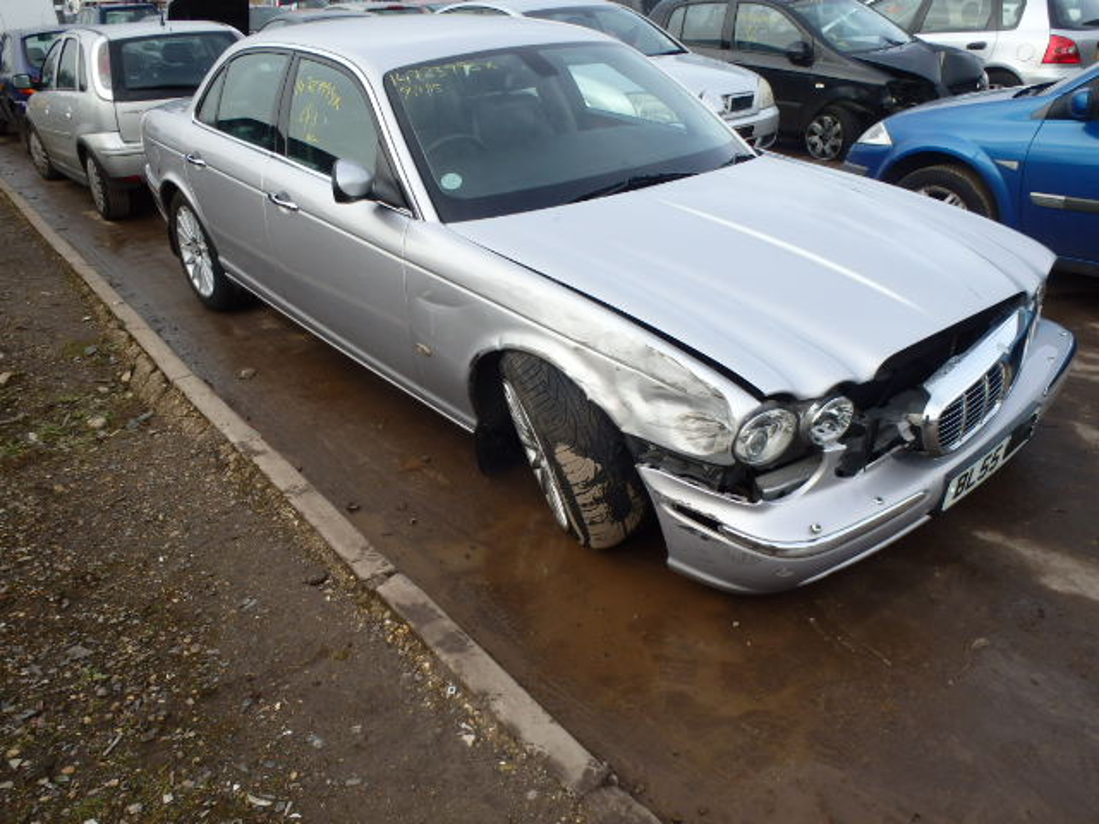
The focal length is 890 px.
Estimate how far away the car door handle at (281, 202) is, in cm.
344.3
